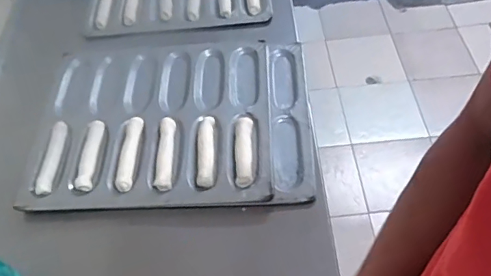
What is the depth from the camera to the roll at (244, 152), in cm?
76.2
